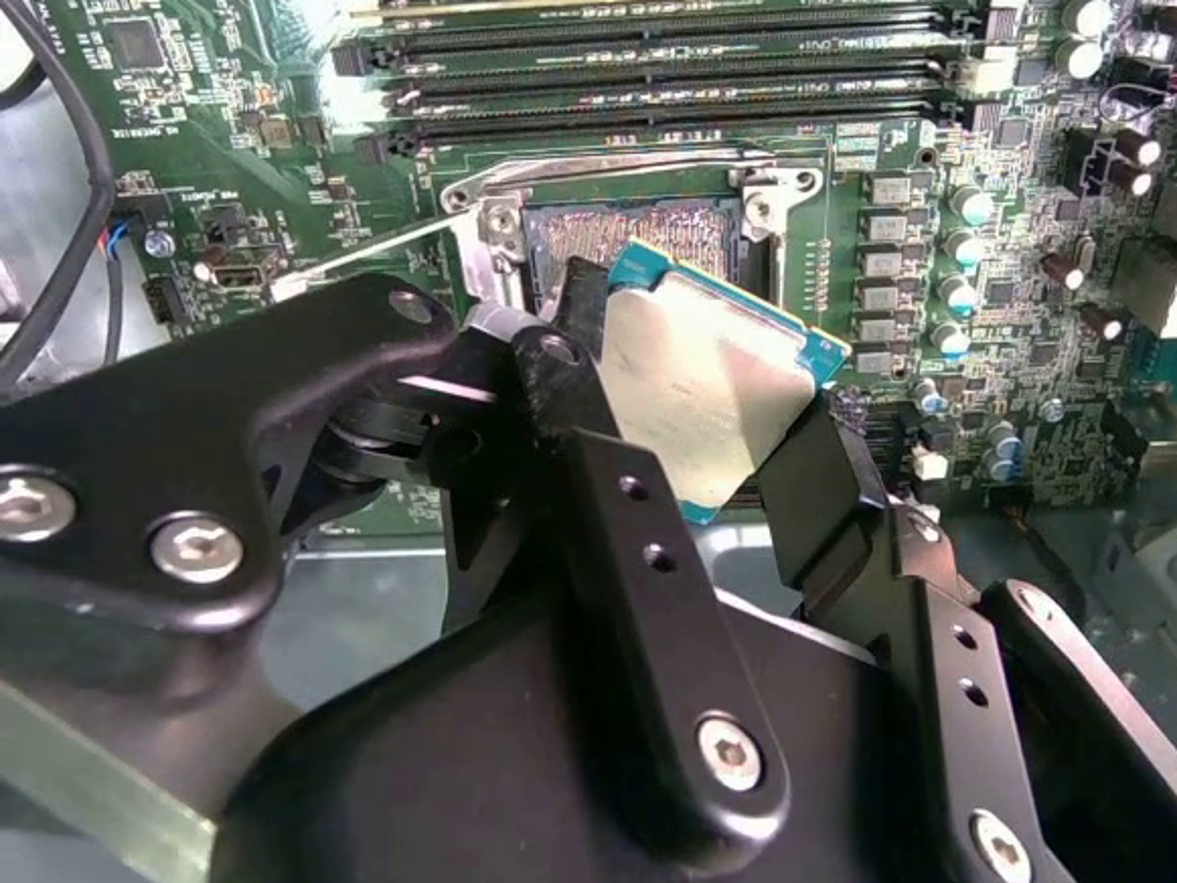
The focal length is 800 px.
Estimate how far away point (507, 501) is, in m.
0.104
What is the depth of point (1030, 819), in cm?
7.0
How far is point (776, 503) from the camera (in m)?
0.143
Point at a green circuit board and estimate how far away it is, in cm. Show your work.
Pixel: (298, 88)
Endpoints: (118, 216), (1147, 216)
Size in the image = 1147 - 118 = 1029 px
Physical size ≈ 28.5 cm
Distance from the camera = focal length × physical size / size in the image = 800 × 28.5 / 1029 = 22.2 cm
